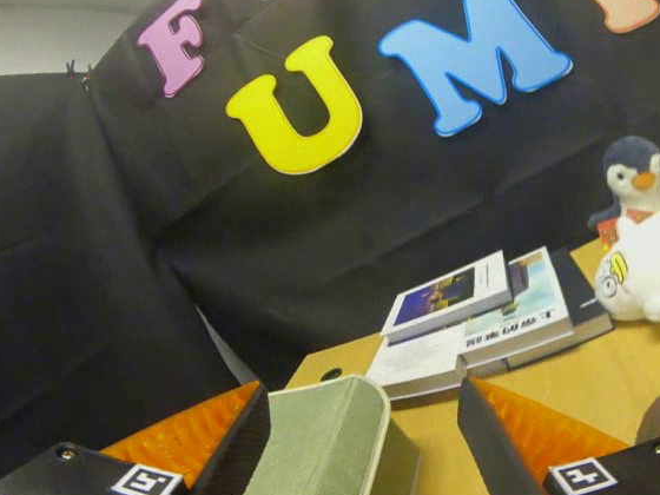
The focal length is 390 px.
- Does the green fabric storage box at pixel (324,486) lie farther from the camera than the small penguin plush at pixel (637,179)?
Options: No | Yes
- No
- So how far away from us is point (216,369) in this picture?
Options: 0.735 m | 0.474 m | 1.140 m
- 1.140 m
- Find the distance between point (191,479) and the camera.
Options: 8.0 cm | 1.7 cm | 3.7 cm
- 8.0 cm
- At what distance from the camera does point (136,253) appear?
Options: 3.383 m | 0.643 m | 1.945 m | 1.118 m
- 1.118 m
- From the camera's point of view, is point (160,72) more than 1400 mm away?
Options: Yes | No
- No
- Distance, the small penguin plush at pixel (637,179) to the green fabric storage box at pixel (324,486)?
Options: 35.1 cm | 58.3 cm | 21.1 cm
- 58.3 cm
